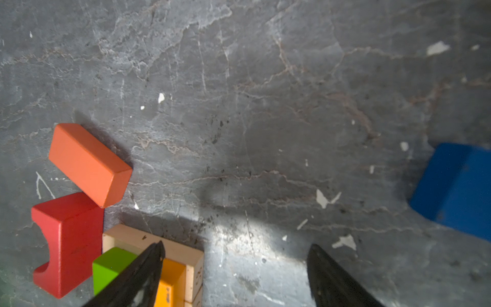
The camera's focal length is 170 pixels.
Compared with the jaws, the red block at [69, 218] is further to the left in the image.
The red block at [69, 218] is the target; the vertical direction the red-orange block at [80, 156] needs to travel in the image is down.
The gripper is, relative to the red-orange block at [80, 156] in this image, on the right.
